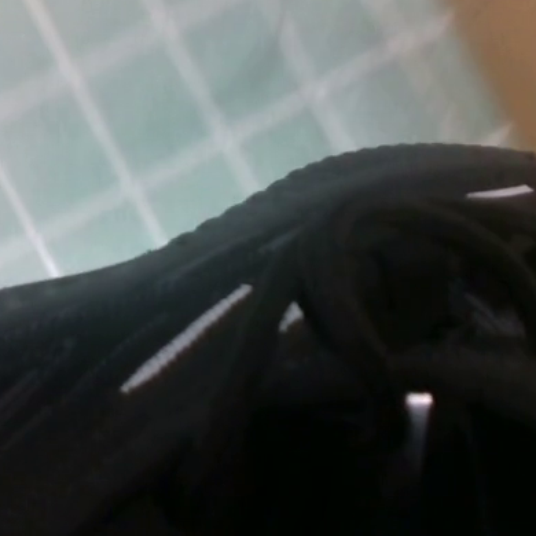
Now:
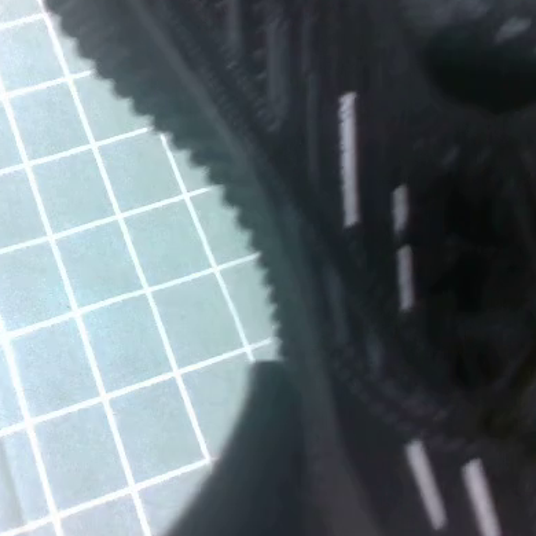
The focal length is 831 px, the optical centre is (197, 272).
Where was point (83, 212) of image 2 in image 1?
[7, 82]
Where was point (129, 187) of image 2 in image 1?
[70, 34]
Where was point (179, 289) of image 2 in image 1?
[170, 180]
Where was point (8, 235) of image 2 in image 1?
out of view
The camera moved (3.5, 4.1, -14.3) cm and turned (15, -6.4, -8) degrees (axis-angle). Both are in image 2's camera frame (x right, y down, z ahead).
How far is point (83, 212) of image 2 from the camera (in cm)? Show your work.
Same point in image 1: (7, 82)
Lens distortion: small
Without the rotation = (7, 82) rotated by (-15, 6.4, 8) degrees = (119, 287)
Parallax in y = 287 − 212 = 75 px
Pixels from centre = 287 − 272 = 15 px
Depth = (focal length × move down − pixels from centre × move ahead) / parallax = (831 × 4.1 − 15 × (-14.3)) / 75 = (3407.1 − (-214.5)) / 75 = 3621.6 / 75 = 48.3 cm
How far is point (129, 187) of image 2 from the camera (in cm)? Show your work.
Same point in image 1: (70, 34)
Lens distortion: small
Without the rotation = (70, 34) rotated by (-15, 6.4, 8) degrees = (185, 250)
Parallax in y = 250 − 187 = 63 px
Pixels from centre = 250 − 272 = -22 px
Depth = (focal length × move down − pixels from centre × move ahead) / parallax = (831 × 4.1 − (-22) × (-14.3)) / 63 = (3407.1 − 314.6) / 63 = 3092.5 / 63 = 49.1 cm
